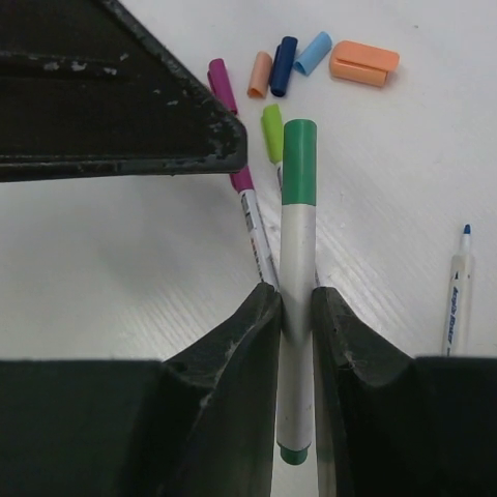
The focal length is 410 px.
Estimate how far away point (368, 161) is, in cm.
26.7
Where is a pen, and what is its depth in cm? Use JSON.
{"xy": [299, 311], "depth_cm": 14.1}
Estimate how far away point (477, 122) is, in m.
0.267
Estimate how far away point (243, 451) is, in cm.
6.1
